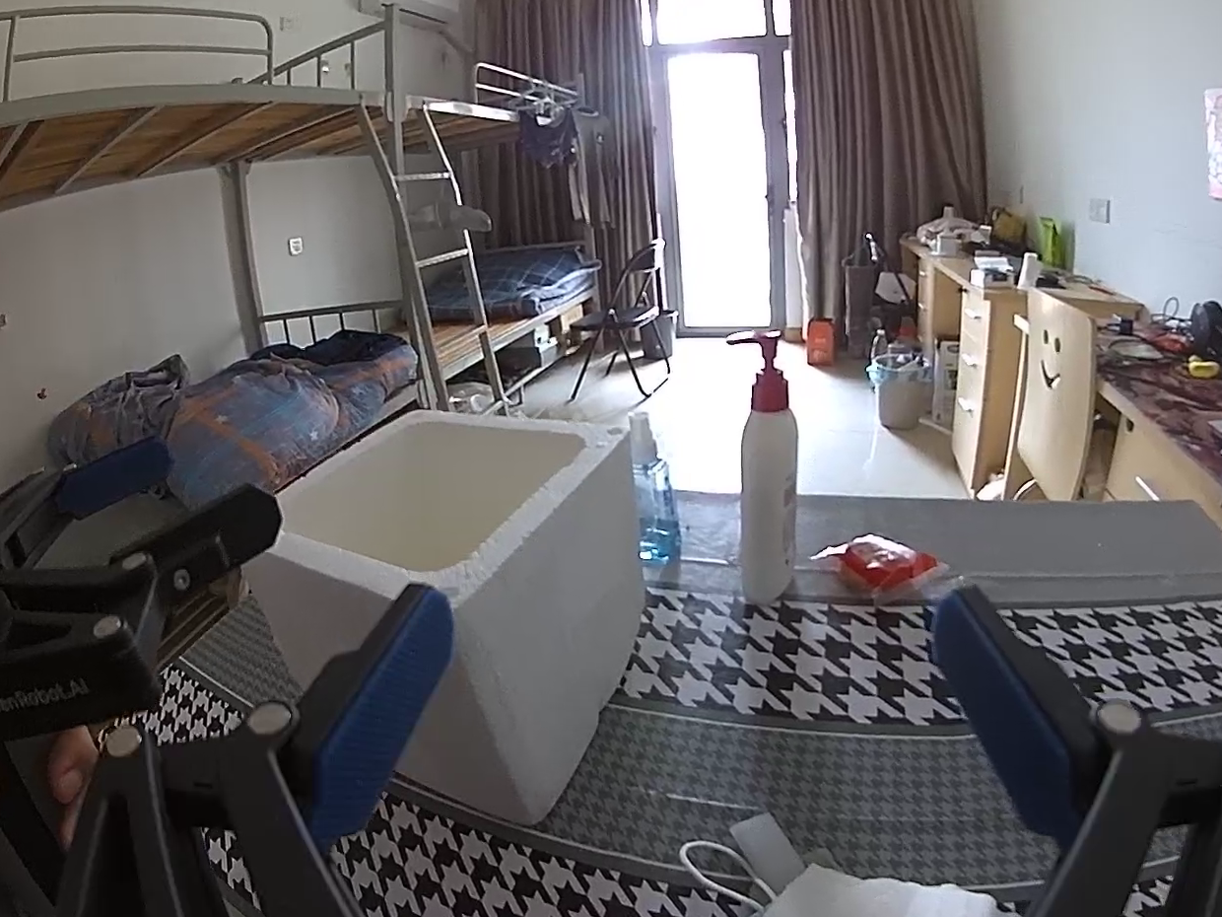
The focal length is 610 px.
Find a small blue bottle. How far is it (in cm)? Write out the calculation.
Position in the image: (654, 502)
Edge pixels: (649, 420), (661, 564)
Apparent size = √((661 − 649)² + (564 − 420)²) = 144 px
Physical size ≈ 12.3 cm
Distance = focal length × physical size ÷ apparent size = 610 × 12.3 ÷ 144 = 52.1 cm
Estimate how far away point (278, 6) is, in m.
1.879
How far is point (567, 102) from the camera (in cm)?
292.4
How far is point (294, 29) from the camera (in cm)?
202.8
